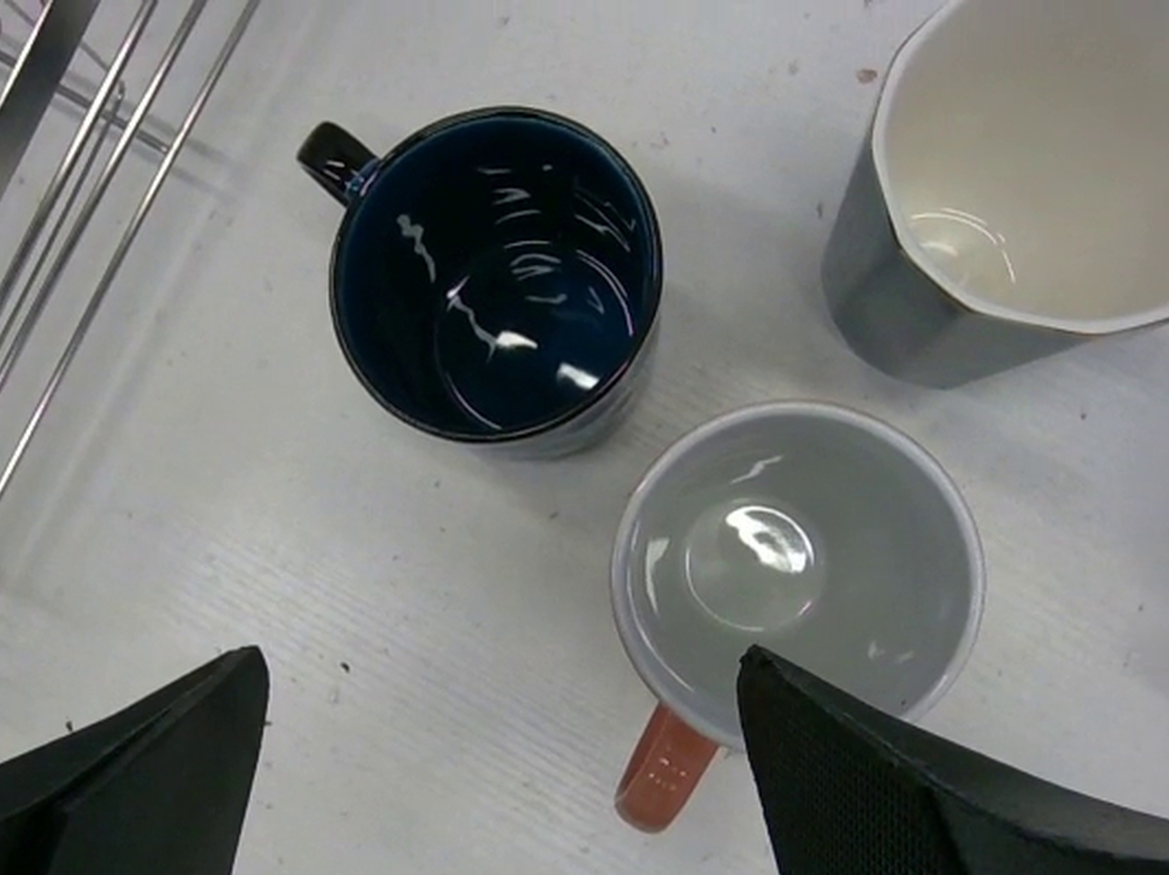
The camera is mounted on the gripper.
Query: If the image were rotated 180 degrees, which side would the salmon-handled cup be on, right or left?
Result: left
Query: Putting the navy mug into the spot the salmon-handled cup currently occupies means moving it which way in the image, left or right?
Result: right
